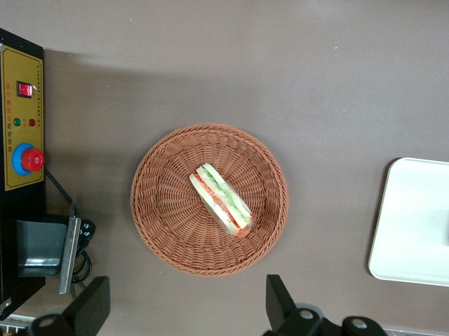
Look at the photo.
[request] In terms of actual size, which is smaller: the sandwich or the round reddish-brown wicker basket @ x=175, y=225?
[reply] the sandwich
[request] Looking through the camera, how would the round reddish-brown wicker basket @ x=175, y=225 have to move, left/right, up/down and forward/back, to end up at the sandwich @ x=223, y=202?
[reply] 9.9 centimeters to the right, 5.8 centimeters up, 9.2 centimeters back
